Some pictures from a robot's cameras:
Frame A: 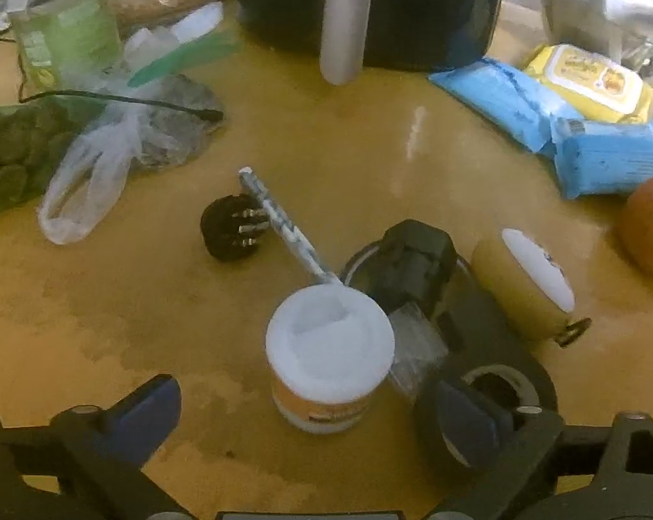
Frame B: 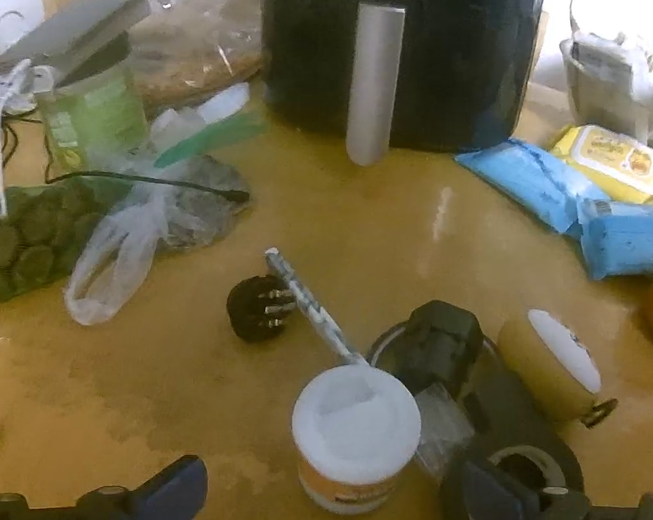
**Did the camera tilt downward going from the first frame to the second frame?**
no

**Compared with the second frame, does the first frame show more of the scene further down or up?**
down

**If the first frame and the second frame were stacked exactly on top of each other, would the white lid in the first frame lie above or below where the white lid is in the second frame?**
above

